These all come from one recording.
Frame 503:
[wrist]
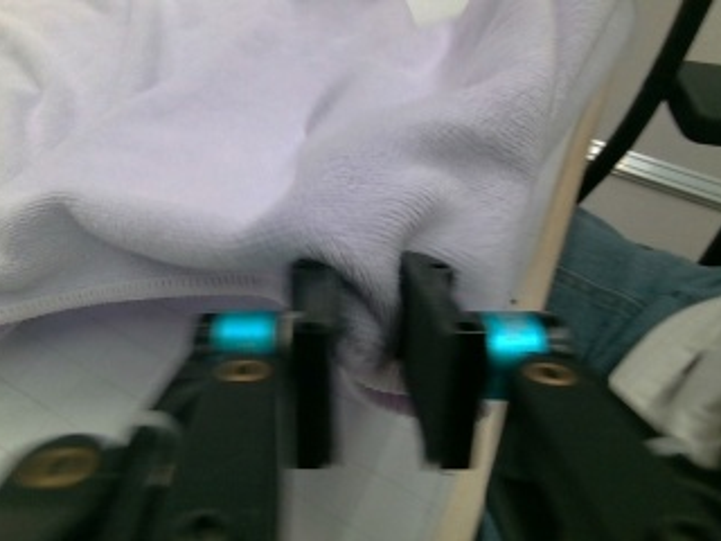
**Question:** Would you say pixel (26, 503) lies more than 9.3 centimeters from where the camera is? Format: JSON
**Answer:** {"result": false}

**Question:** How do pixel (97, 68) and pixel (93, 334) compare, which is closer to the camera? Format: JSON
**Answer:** {"result": "pixel (93, 334)"}

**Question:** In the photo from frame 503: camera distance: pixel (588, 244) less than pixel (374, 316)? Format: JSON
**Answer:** {"result": false}

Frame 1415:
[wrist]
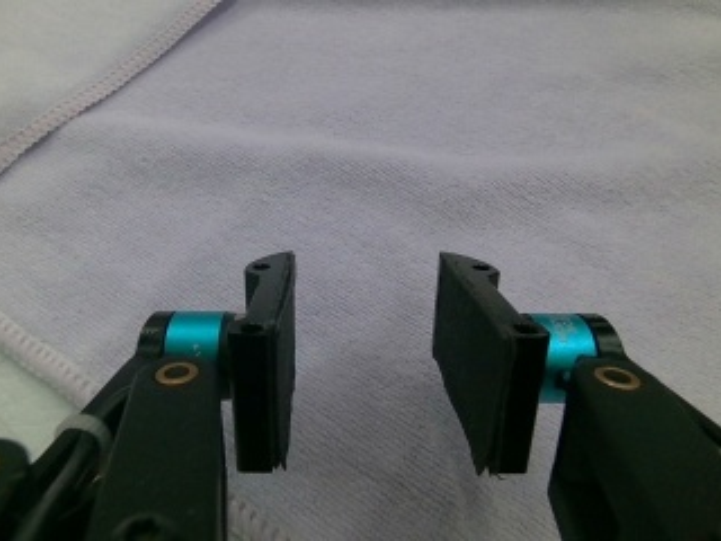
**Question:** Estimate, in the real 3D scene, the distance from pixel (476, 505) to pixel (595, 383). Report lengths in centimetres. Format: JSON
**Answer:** {"result_cm": 5.0}

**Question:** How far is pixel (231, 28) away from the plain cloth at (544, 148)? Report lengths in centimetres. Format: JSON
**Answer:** {"result_cm": 12.5}

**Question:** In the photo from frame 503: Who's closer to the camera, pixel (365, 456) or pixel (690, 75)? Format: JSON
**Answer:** {"result": "pixel (365, 456)"}

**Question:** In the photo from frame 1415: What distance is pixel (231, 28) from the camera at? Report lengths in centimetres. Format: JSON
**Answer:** {"result_cm": 18.7}

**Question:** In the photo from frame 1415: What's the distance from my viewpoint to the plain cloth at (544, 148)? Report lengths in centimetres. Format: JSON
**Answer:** {"result_cm": 16.4}

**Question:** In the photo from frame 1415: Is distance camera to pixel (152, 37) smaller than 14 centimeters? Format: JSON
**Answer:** {"result": false}

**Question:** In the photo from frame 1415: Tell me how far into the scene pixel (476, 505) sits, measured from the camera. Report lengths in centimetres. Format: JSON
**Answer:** {"result_cm": 10.6}

